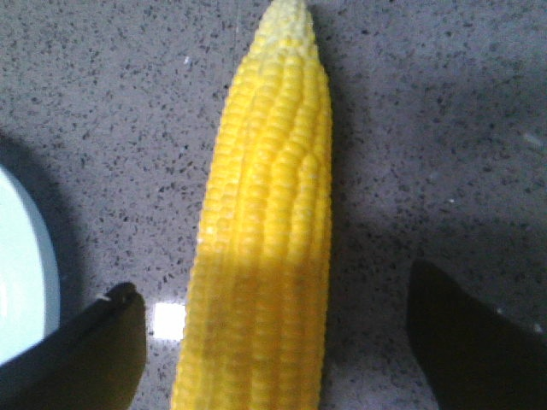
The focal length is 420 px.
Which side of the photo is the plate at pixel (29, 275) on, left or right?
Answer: left
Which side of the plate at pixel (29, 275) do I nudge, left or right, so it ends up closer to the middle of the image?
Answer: left
